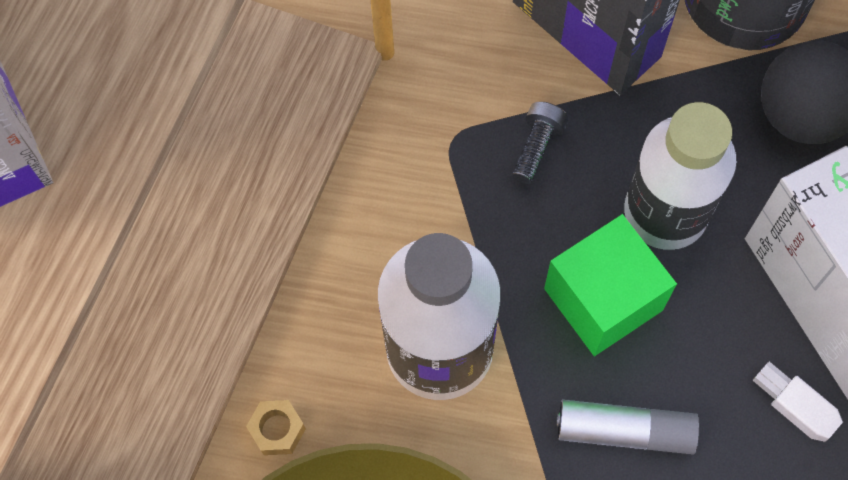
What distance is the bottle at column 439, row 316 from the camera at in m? approximately 0.599m
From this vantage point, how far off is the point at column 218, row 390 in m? approximately 0.696m
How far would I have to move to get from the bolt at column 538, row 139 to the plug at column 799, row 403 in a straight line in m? approximately 0.198m
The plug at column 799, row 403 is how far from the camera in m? approximately 0.684m
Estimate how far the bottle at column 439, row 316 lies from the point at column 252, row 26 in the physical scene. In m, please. approximately 0.258m
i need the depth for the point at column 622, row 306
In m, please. approximately 0.669m
